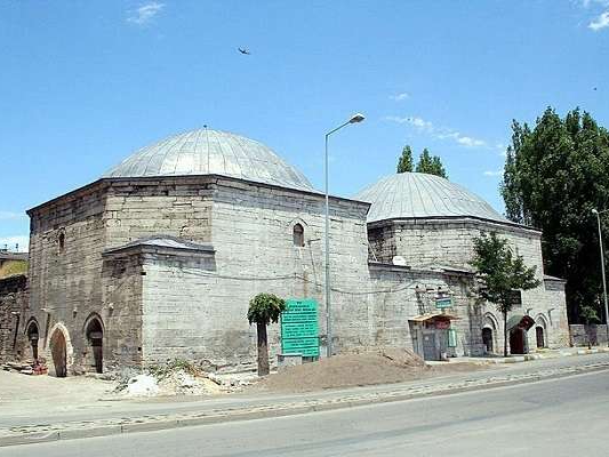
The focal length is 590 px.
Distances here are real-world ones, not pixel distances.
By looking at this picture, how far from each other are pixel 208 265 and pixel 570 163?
99.6 ft

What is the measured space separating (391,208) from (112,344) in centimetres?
1812

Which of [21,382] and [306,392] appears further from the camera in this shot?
[21,382]

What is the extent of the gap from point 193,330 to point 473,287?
51.1 feet

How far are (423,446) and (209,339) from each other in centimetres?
1296

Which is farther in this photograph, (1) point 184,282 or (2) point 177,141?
(2) point 177,141

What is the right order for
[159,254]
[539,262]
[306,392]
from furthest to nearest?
[539,262]
[159,254]
[306,392]

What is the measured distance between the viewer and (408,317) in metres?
26.3

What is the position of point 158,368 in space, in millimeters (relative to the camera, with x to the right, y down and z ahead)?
(-4400, 4213, 17996)

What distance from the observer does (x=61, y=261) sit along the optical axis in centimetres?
2264

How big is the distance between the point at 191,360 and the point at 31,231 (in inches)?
417

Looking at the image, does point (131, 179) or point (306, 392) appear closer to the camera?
point (306, 392)

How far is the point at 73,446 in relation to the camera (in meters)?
8.36

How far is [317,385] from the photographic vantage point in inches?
641

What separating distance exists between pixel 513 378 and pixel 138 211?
13407 mm

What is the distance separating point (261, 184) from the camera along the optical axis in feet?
72.4

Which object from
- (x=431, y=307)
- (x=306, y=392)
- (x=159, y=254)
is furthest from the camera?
(x=431, y=307)

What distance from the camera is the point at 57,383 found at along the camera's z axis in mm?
18770

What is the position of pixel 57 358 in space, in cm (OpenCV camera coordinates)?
(-919, 483, 2237)

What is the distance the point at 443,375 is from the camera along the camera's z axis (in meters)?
19.2

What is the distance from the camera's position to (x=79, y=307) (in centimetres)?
2106

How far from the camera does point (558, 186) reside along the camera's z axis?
4117 cm

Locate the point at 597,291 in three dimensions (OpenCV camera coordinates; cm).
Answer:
(2032, 440, 4073)
